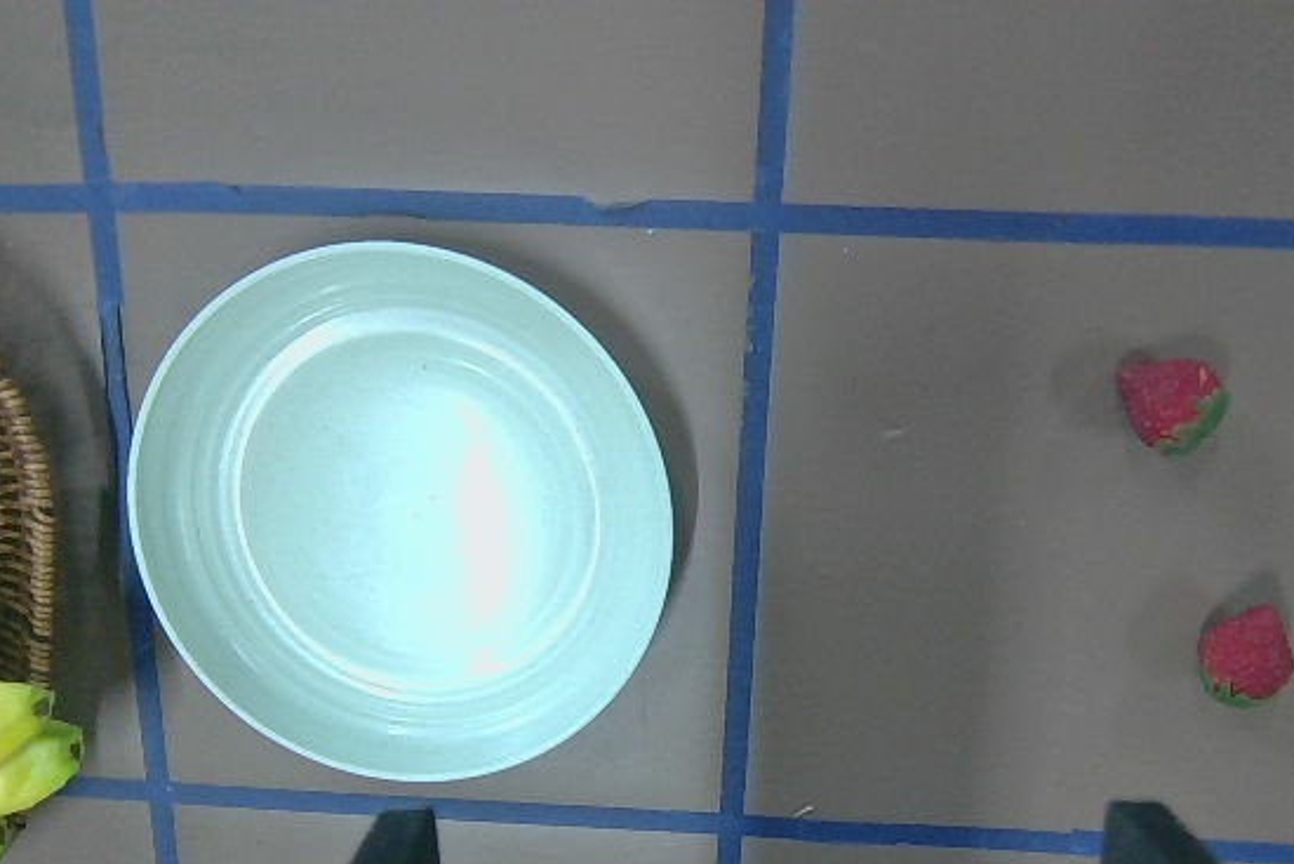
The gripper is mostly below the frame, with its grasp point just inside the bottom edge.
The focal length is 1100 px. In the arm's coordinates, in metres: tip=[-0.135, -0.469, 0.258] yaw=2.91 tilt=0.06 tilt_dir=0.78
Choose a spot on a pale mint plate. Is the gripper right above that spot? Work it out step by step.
Pale mint plate: at (401, 495)
Going straight down, the gripper lands at: (759, 488)
Error right in the image ≈ -0.132 m
Error up in the image ≈ 0.000 m
Image right, in the arm's axes = (cos(yaw), sin(yaw)) = (cos(2.91), sin(2.91)) = (-0.973, 0.230)
Image up, in the arm's axes = (-sin(yaw), cos(yaw)) = (-0.230, -0.973)
Move = error right × image right + error up × image up = -0.132 × (-0.973, 0.230) + 0.000 × (-0.230, -0.973) = (0.128, -0.030) m
Goal = tip + move = (-0.135, -0.469) + (0.128, -0.030) = (-0.007, -0.499) m
Length of the move = √(0.128² + (-0.030)²) = 0.131 m
Lined up (within 0.02 m)? 0.131 ≥ 0.02, so no
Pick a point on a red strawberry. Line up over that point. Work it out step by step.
Red strawberry: at (1175, 399)
Going straight down, the gripper lands at: (759, 488)
Error right in the image ≈ 0.137 m
Error up in the image ≈ 0.033 m
Image right, in the arm's axes = (cos(yaw), sin(yaw)) = (cos(2.91), sin(2.91)) = (-0.973, 0.230)
Image up, in the arm's axes = (-sin(yaw), cos(yaw)) = (-0.230, -0.973)
Move = error right × image right + error up × image up = 0.137 × (-0.973, 0.230) + 0.033 × (-0.230, -0.973) = (-0.141, -0.001) m
Goal = tip + move = (-0.135, -0.469) + (-0.141, -0.001) = (-0.276, -0.470) m
Length of the move = √((-0.141)² + (-0.001)²) = 0.141 m
Lined up before moving (within 0.02 m)? 0.141 ≥ 0.02, so no
